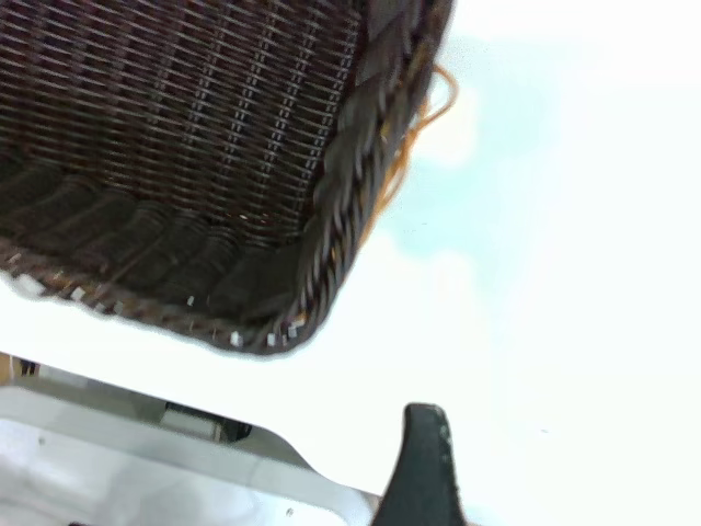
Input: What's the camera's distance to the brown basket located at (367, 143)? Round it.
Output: Roughly 28 centimeters from the viewpoint.
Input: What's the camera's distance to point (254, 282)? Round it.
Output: Roughly 37 centimeters from the viewpoint.
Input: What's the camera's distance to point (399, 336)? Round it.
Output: Roughly 45 centimeters from the viewpoint.
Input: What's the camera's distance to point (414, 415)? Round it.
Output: Roughly 12 centimeters from the viewpoint.
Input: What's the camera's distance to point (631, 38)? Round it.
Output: Roughly 38 centimeters from the viewpoint.
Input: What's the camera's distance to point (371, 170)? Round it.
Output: Roughly 28 centimeters from the viewpoint.
